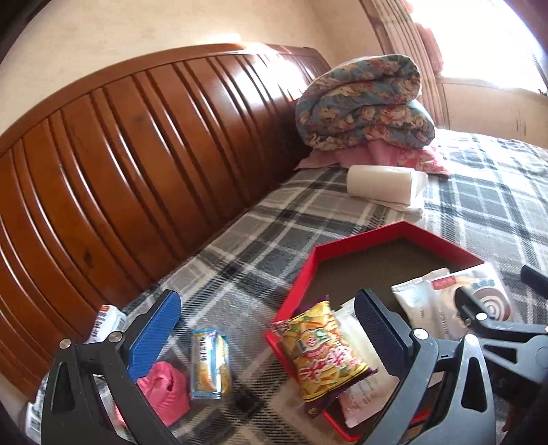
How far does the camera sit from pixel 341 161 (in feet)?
1.873

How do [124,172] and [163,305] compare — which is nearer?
[163,305]

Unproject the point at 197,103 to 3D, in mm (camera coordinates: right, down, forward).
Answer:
(-193, -327, 531)

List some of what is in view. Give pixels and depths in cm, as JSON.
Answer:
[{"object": "red tray", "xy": [301, 284], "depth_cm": 29.7}, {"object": "blue snack packet", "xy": [209, 365], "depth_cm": 22.1}]

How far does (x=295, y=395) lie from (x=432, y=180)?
1.665 ft

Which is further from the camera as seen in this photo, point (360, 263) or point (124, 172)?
point (124, 172)

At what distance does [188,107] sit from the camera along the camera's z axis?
0.515 meters

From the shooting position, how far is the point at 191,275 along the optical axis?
41.3 centimetres

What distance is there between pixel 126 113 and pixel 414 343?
0.596 meters

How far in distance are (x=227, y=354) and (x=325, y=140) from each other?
0.524 meters

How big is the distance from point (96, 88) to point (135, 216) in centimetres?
33.6

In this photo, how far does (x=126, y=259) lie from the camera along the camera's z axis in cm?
42.4

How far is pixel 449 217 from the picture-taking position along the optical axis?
31.6 centimetres

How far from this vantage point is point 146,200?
45.6cm

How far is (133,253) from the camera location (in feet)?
1.430

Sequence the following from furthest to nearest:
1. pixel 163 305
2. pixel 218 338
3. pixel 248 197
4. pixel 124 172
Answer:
1. pixel 248 197
2. pixel 124 172
3. pixel 218 338
4. pixel 163 305

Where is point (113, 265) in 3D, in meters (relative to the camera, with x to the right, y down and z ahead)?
(-0.334, 0.088, 0.403)

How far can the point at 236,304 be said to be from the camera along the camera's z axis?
322 millimetres
